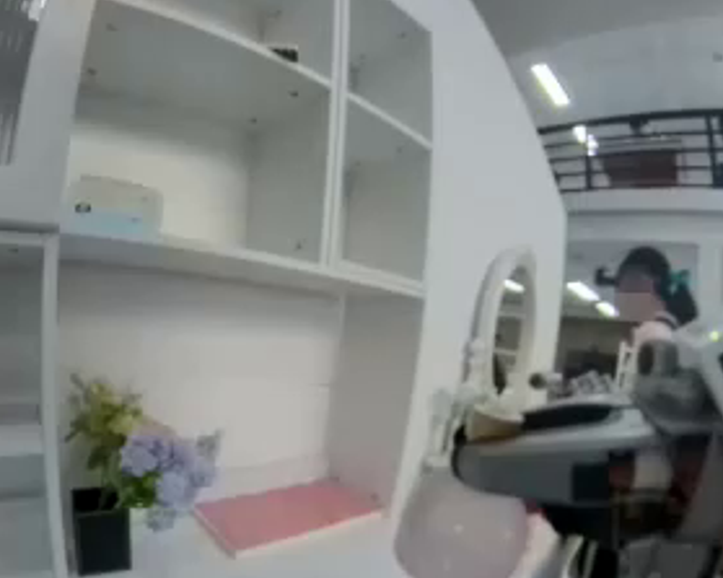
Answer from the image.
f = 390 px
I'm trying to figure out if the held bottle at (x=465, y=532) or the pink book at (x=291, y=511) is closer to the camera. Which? held bottle
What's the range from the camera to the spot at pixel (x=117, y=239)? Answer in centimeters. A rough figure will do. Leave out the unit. 45
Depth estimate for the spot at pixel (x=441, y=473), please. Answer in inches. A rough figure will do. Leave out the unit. 8
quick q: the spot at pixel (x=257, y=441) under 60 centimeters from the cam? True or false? false
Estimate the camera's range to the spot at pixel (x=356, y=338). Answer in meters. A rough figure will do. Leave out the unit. 1.06
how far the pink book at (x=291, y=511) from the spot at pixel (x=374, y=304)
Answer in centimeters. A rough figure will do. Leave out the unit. 56
